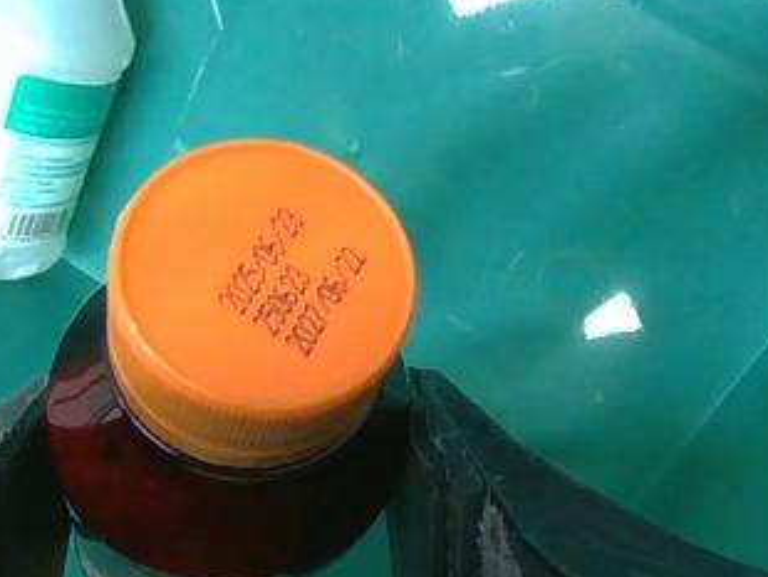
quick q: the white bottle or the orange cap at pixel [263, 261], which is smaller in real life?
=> The orange cap.
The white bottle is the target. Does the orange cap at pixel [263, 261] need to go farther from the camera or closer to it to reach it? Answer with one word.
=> Farther.
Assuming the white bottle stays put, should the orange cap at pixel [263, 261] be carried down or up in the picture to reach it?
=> Up.
